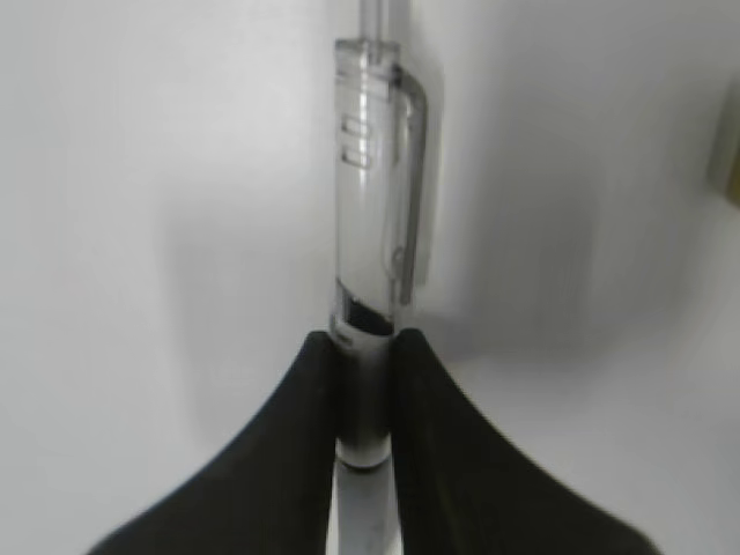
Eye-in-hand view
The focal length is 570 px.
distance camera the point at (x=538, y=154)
10.3 centimeters
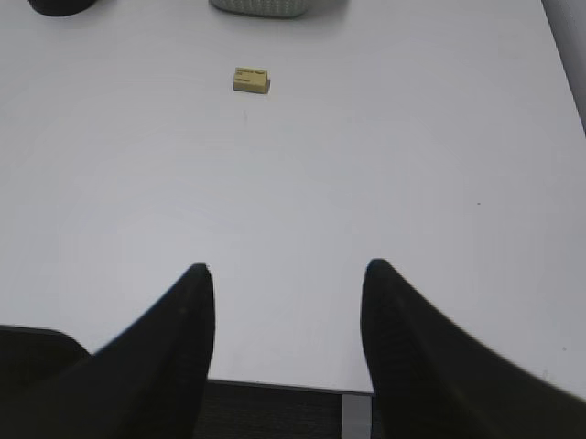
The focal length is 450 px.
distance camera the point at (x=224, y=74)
45.0 centimeters
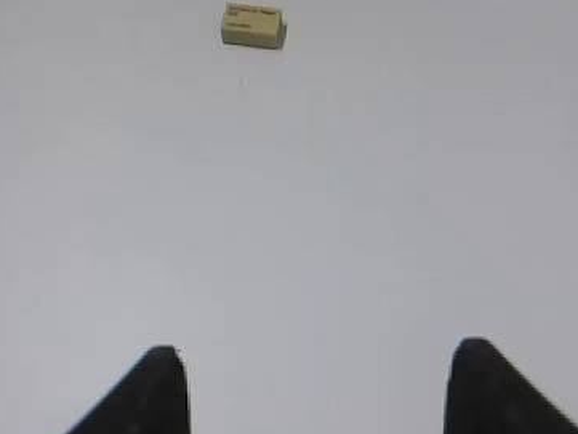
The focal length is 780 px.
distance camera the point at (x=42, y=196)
39.2 centimeters
